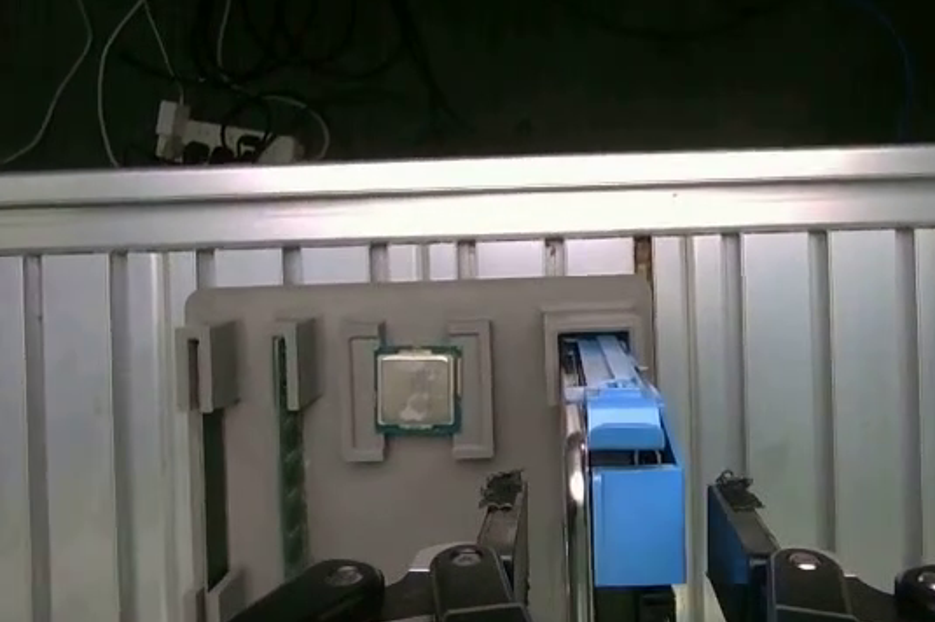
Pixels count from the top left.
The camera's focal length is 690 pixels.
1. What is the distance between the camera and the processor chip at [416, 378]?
Approximately 289 millimetres.
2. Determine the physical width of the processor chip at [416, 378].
Maybe 35 millimetres.
